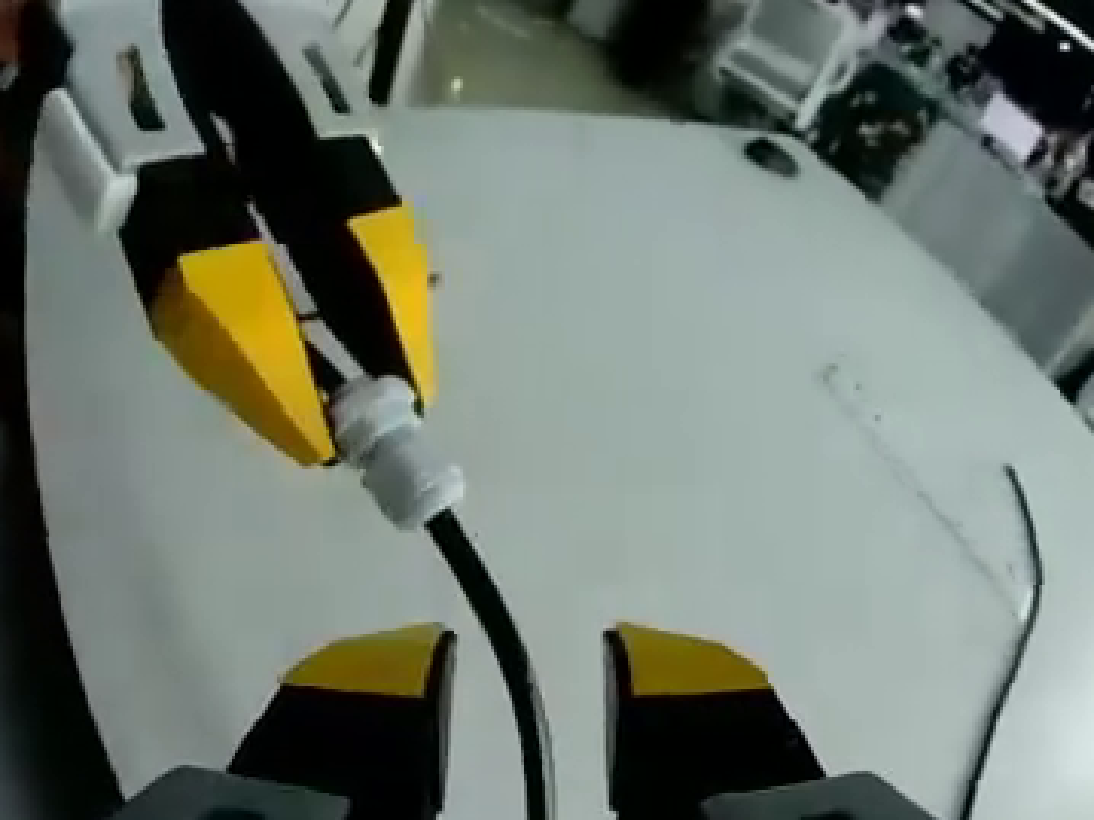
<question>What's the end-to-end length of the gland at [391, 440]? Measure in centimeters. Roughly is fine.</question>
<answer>3 cm</answer>
